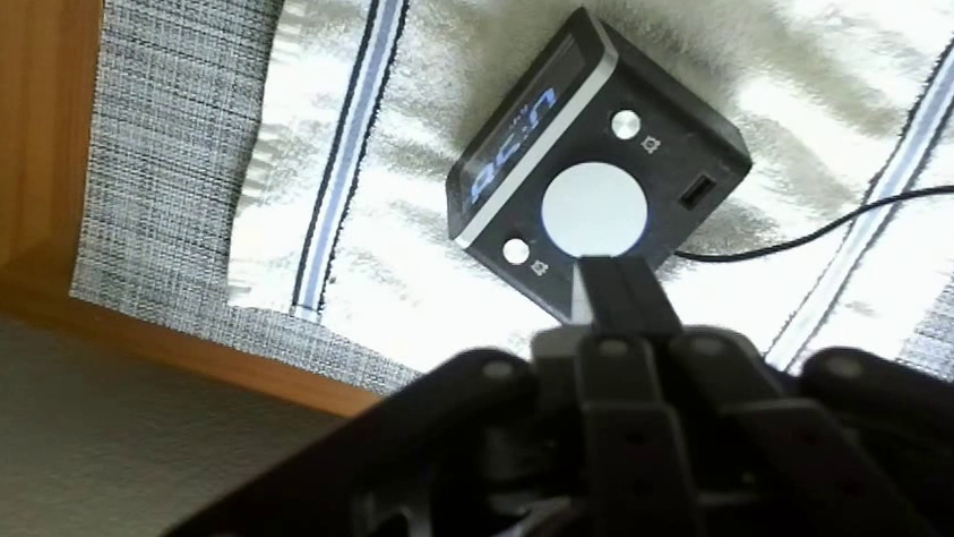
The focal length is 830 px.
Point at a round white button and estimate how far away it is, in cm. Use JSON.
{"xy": [595, 205], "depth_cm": 30.7}
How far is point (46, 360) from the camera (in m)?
0.464
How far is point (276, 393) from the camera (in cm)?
44.7
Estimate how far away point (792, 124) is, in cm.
35.1
